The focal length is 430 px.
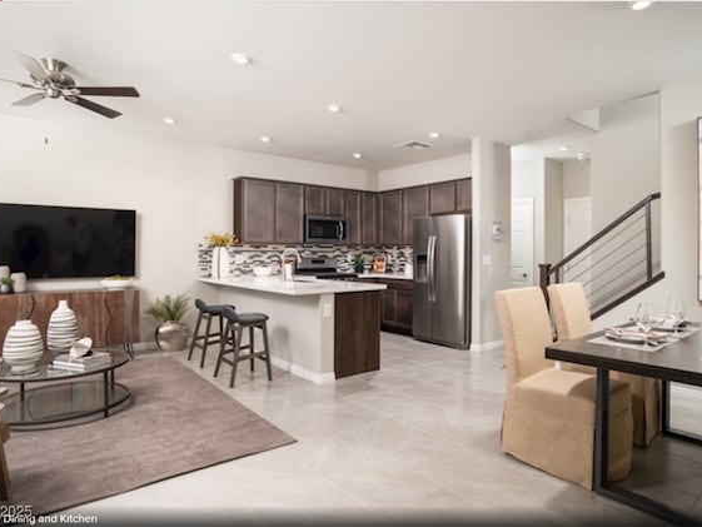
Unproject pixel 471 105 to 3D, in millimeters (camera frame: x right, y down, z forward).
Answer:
(1197, -1569, 4261)

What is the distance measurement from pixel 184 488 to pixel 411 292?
14.9 feet

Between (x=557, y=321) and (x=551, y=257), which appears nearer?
(x=557, y=321)

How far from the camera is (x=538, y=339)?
270 centimetres

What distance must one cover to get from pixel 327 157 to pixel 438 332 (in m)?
3.14

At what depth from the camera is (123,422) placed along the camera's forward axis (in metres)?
3.17

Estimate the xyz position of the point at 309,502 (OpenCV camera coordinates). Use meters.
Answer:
(-0.20, 1.18, 2.14)

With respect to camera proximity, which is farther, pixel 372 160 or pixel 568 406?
pixel 372 160

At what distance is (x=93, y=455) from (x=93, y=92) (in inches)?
99.1

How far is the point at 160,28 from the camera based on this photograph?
9.31 feet

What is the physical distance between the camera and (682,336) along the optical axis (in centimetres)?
241

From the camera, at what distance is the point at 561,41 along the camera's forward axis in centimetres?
292

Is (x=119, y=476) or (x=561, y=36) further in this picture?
(x=561, y=36)

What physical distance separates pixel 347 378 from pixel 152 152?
387cm

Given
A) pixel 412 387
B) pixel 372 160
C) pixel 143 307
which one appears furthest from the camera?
pixel 372 160

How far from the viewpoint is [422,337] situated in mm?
6048

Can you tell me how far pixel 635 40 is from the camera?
2903mm

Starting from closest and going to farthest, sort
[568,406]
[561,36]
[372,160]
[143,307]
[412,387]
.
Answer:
[568,406]
[561,36]
[412,387]
[143,307]
[372,160]

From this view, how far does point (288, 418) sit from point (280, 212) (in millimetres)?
3673

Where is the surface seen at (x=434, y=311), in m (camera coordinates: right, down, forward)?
(1.15, 0.65, 5.86)

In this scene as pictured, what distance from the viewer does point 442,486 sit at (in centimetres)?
226

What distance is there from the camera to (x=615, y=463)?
2283mm

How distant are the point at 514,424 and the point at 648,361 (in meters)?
0.90
